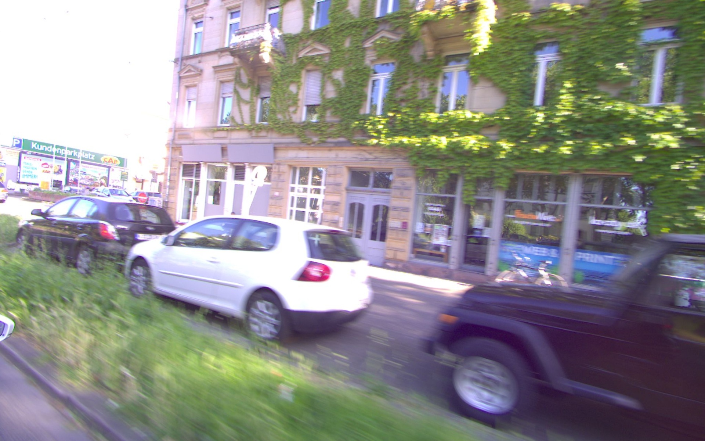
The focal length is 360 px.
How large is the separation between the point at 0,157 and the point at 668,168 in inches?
1825

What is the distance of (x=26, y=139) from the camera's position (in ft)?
112

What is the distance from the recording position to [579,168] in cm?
957

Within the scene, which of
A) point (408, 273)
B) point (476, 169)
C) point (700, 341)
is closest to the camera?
point (700, 341)

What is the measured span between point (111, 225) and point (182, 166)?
1345cm

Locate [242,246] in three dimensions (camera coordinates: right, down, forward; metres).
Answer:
(-1.47, 0.20, 4.81)

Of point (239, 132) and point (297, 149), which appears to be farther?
point (239, 132)

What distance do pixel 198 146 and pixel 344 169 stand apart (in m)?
8.35

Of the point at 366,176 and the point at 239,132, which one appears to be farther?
the point at 239,132

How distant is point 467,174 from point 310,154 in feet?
20.5

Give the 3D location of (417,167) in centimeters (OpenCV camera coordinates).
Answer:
(209, -199, 1195)

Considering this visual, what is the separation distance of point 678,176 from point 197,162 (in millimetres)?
18192

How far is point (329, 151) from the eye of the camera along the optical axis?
549 inches

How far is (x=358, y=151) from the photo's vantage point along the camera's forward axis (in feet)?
43.6

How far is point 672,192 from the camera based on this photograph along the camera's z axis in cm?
865

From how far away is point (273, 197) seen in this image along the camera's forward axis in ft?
50.1

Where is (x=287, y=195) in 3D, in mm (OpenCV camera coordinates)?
(-2785, -1392, 15120)

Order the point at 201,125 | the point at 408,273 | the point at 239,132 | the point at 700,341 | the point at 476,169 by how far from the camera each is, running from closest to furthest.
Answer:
the point at 700,341
the point at 476,169
the point at 408,273
the point at 239,132
the point at 201,125

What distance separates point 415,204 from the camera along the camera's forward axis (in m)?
12.3

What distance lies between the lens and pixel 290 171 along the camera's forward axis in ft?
49.6

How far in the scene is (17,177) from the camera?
33.9 meters

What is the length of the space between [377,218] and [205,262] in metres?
11.3

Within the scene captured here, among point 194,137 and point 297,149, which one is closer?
point 297,149
